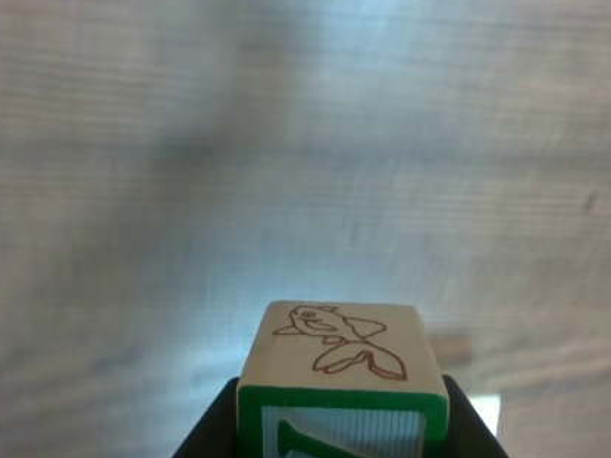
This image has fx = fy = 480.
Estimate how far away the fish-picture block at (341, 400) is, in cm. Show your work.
Actual size ~ 3.2 cm
Endpoints: (237, 400), (447, 400)
Size in pixels = 447 - 237 = 210 px
Distance from the camera = focal length * actual size / size in pixels = 480 * 3.2 / 210 = 7.3 cm
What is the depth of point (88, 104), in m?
0.172
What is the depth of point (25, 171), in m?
0.177
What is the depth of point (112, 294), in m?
0.196
